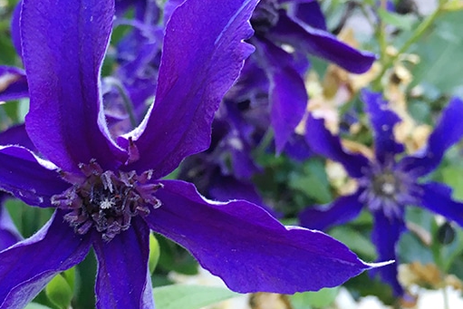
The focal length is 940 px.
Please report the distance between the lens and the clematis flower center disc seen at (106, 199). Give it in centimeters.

17.7 cm

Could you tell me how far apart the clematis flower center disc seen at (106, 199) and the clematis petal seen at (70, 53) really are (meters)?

0.030 m

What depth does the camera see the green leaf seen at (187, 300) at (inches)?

8.2 in

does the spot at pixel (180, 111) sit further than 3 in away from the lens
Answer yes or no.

Yes

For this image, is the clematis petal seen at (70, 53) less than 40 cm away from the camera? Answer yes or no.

Yes

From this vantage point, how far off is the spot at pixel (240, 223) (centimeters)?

16.7 cm

